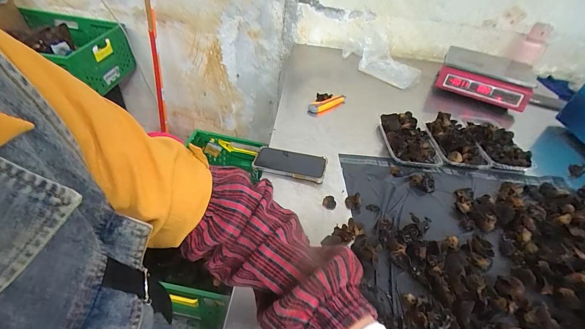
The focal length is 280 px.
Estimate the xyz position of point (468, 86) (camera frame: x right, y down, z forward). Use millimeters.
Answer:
(632, -282, 1013)

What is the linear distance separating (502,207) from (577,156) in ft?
1.416

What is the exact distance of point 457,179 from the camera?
0.704m

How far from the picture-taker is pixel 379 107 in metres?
0.944

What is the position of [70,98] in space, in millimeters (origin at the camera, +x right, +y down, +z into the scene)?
(-147, -44, 187)

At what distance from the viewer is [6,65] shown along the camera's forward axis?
161 mm

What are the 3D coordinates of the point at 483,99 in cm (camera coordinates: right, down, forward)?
(69.3, -23.4, 102.1)

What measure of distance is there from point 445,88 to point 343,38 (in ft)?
1.633

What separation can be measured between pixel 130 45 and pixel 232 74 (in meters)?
0.566

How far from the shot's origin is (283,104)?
90.1cm

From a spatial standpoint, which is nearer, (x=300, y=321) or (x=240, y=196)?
(x=300, y=321)

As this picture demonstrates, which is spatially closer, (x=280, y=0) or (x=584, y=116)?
(x=584, y=116)

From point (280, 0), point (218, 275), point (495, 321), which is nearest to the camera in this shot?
point (218, 275)

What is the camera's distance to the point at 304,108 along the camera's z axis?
0.875m

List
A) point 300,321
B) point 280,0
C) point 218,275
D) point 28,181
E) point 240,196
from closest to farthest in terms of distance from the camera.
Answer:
point 28,181 < point 300,321 < point 240,196 < point 218,275 < point 280,0

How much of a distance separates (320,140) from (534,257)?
0.506 meters

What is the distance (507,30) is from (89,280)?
1626mm

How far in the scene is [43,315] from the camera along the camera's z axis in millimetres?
161

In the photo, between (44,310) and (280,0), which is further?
(280,0)

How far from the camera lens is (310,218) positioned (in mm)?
582

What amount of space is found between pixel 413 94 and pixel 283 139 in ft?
2.018

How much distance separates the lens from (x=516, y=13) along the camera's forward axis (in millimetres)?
1188

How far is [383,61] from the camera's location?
1.205 m
